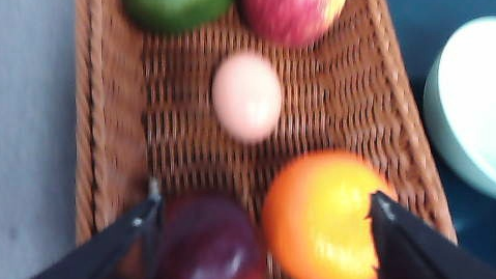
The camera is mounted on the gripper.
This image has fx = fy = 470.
Please tell me the depth of the basket located at [146, 122] as seen from the camera. Answer: Approx. 29.8 cm
How far away does the egg located at [248, 99] sit from the point where this was shot? Answer: Approx. 28.4 cm
Please work out how wide the egg located at [248, 99] is. Answer: Approx. 4.3 cm
